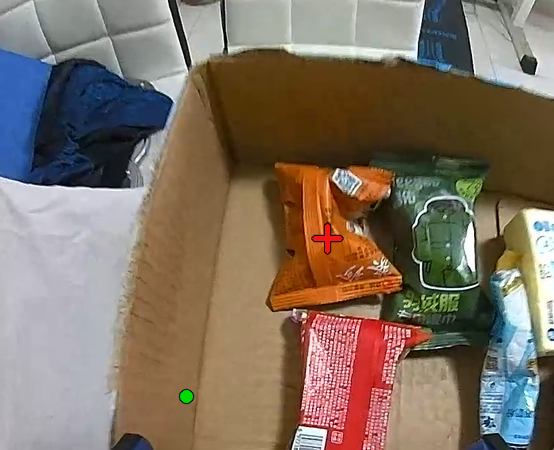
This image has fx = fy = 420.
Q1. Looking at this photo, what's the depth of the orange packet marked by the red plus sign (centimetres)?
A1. approx. 23.0 centimetres

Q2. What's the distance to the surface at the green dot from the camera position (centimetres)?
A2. approx. 22.1 centimetres

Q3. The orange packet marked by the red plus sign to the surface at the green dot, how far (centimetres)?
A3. approx. 12.1 centimetres

